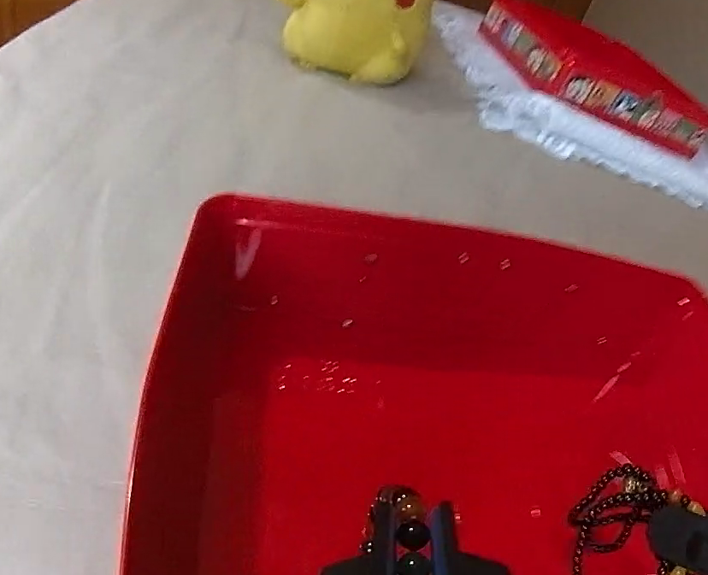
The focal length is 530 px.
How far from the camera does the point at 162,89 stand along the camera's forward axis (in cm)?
40.0

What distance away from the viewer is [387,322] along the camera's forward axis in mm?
253

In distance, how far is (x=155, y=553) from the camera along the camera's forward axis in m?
0.13

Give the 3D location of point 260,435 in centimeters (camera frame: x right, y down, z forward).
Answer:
(-3.9, 5.9, 20.7)

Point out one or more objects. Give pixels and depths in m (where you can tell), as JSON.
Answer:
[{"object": "dark beaded necklace", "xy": [618, 536]}, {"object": "Pikachu plush", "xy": [366, 5], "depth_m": 0.399}, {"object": "folded white cloth", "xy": [659, 164], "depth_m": 0.477}, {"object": "red box", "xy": [591, 65], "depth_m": 0.457}, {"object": "red tray", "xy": [207, 349], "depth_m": 0.206}]

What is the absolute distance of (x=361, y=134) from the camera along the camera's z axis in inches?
15.61

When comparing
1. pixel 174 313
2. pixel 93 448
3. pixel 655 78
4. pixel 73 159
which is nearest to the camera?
pixel 174 313

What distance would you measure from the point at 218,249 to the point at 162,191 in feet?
0.39

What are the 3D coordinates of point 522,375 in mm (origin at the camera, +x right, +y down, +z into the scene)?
(86, 44, 255)

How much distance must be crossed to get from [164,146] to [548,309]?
268mm

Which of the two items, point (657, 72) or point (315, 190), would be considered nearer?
point (315, 190)

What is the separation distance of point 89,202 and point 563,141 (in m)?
0.41

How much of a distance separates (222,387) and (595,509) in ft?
0.56

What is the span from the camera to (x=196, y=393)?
187mm

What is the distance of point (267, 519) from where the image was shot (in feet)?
0.59

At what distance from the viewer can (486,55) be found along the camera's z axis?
0.57m

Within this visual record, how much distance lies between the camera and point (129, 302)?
9.49 inches

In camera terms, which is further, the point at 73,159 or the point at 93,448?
the point at 73,159
